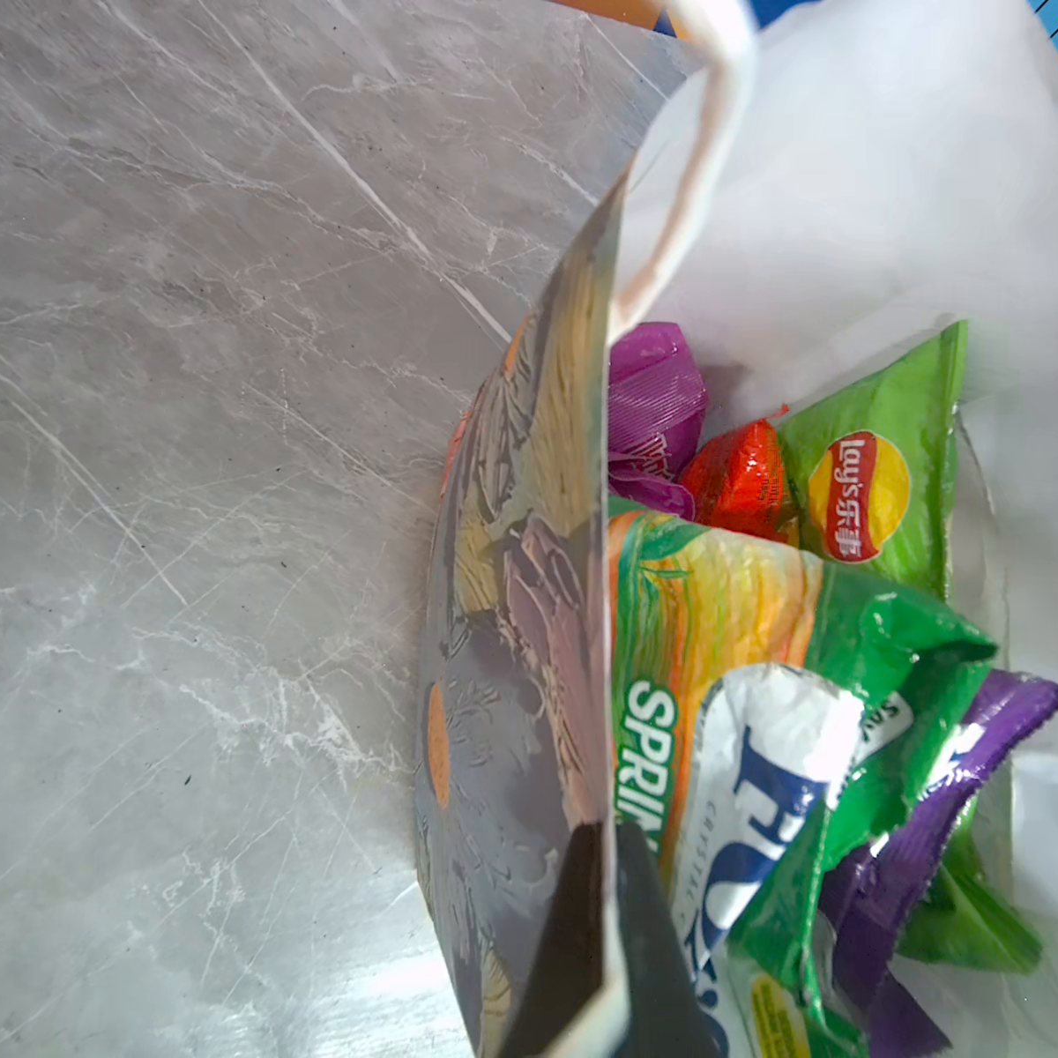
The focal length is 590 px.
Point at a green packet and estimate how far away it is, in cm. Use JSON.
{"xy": [868, 446], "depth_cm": 18.7}
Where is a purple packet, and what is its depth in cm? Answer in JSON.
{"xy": [656, 391], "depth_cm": 24.0}
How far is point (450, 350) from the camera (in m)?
0.361
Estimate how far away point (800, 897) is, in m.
0.110
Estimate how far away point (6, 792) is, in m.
0.252
